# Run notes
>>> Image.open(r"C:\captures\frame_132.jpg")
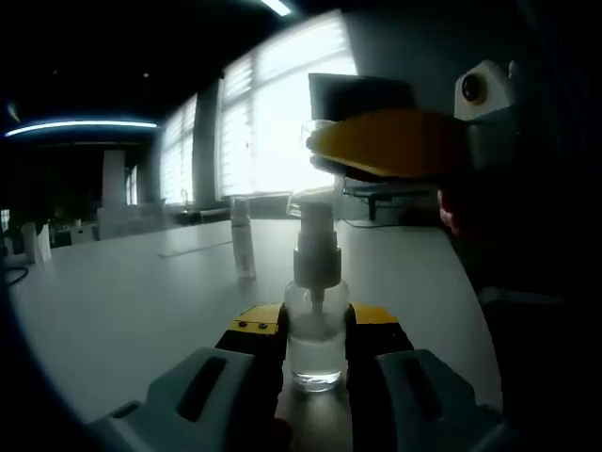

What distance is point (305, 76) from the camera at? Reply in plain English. Point (305, 76) sits about 143.4 cm away.
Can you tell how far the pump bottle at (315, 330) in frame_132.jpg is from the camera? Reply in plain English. I'd say 8.3 cm.
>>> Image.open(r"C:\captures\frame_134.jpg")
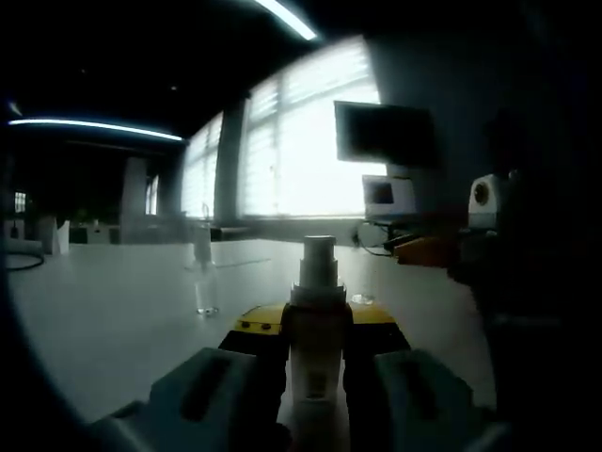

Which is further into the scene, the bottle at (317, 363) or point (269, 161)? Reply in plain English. Point (269, 161) is deeper.
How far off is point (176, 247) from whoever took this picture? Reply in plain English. It's roughly 80.7 cm from the lens.
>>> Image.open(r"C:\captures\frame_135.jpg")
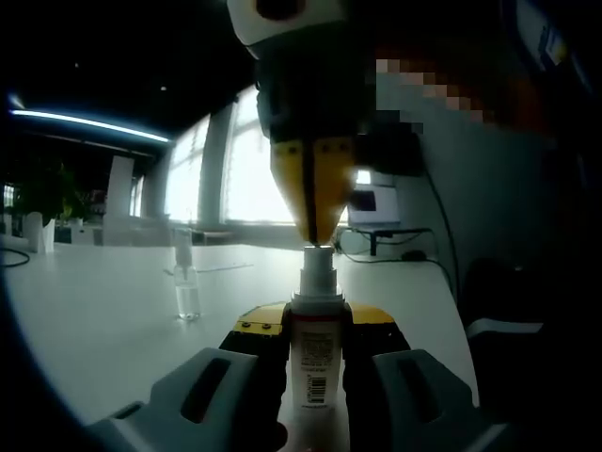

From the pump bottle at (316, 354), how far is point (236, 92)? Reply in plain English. About 312.1 cm apart.
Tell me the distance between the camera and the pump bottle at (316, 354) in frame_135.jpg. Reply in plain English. I'd estimate 8.8 cm.
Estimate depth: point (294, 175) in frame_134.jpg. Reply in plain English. Approximately 180.2 cm.
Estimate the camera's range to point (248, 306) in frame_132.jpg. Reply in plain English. It's 20.3 cm away.
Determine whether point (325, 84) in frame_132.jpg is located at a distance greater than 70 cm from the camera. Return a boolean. True
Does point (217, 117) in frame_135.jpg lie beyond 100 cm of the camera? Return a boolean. True
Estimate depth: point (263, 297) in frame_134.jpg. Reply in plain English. It's roughly 31.1 cm from the lens.
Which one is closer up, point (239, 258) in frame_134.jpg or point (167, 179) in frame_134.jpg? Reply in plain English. That would be point (239, 258) in frame_134.jpg.
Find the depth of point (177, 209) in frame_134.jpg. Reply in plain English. Point (177, 209) in frame_134.jpg sits about 366.9 cm away.
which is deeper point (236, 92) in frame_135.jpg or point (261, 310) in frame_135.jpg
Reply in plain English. That would be point (236, 92) in frame_135.jpg.
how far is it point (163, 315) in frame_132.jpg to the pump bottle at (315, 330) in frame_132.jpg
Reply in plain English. 18.7 cm
